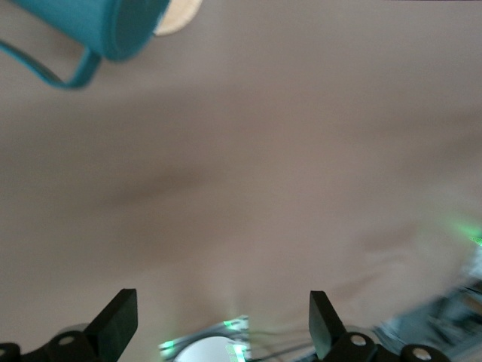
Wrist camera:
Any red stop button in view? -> no
To point directly at the cup at column 102, row 23, which way does the arm need to shift in the wrist camera view, upward or downward? Reply in plain English. -> In the wrist camera image, pointing straight at the cup at column 102, row 23 requires the gripper to move up.
